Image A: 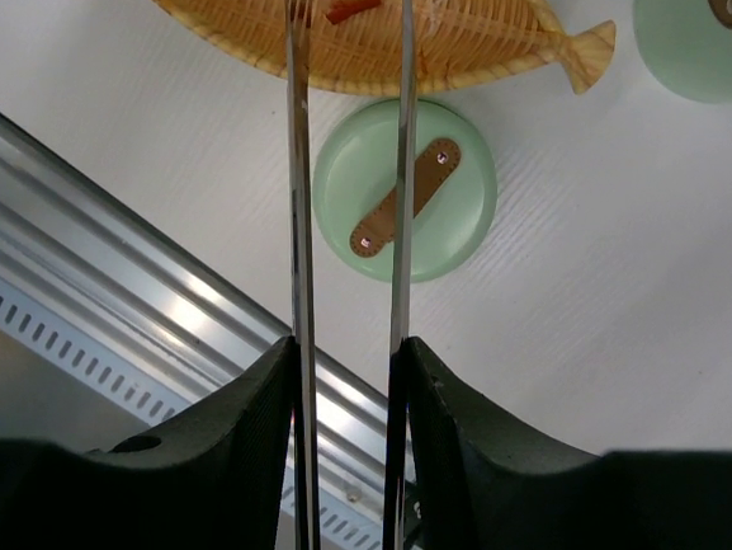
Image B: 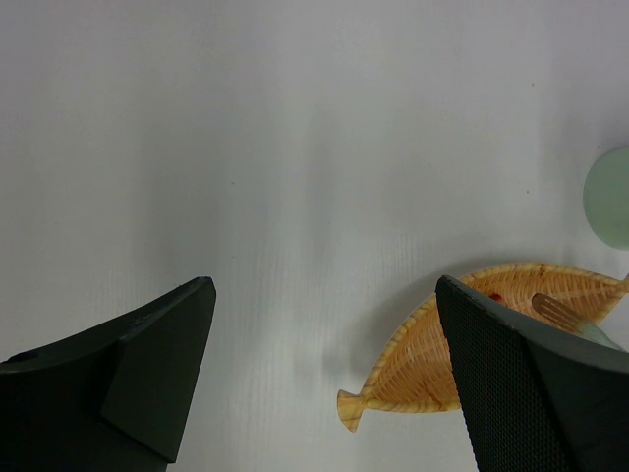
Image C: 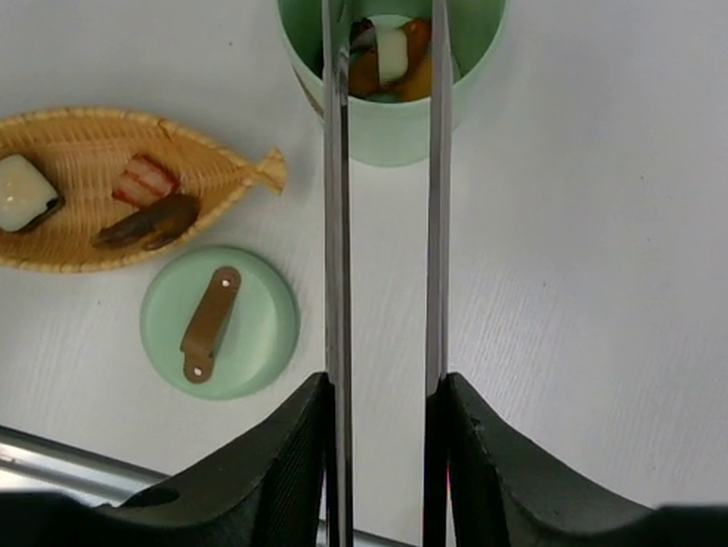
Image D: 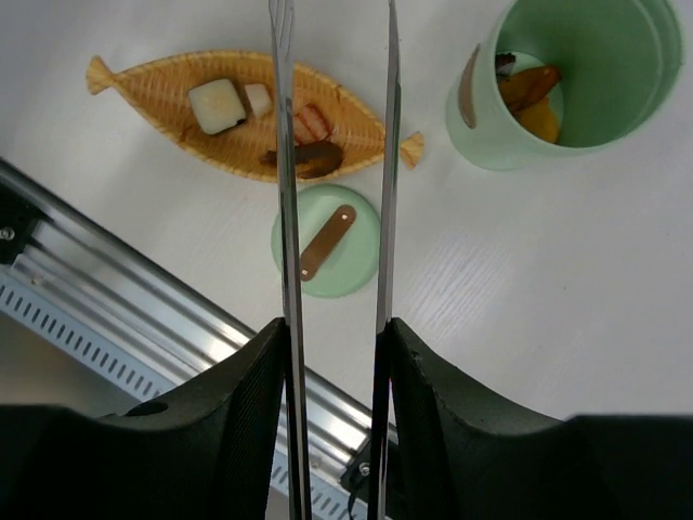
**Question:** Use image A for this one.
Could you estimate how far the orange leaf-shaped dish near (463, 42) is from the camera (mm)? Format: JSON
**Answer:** {"answer_mm": 251}

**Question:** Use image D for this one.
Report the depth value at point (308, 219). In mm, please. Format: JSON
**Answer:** {"answer_mm": 392}

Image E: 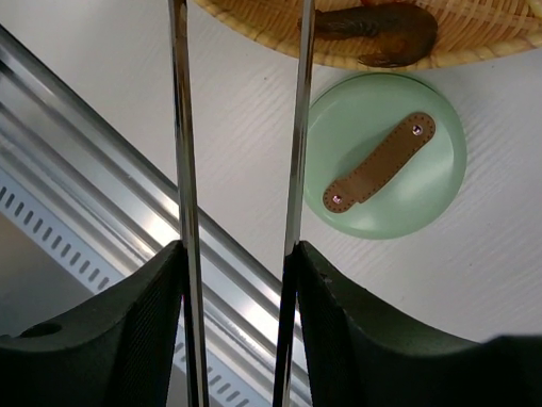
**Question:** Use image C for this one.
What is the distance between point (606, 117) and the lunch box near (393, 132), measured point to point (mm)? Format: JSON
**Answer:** {"answer_mm": 191}

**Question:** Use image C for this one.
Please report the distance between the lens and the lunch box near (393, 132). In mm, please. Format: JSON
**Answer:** {"answer_mm": 306}

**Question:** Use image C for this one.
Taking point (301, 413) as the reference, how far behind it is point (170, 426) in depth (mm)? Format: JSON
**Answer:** {"answer_mm": 314}

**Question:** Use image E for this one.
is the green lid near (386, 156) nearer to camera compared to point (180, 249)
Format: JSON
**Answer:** {"answer": false}

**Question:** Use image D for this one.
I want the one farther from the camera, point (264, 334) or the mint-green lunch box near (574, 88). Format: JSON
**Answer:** {"answer": "mint-green lunch box near (574, 88)"}

